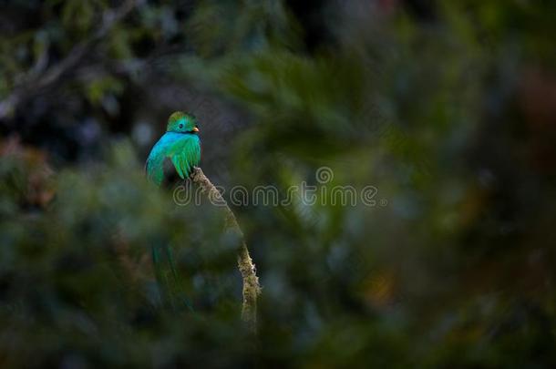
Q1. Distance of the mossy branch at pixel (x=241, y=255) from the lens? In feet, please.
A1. 13.2

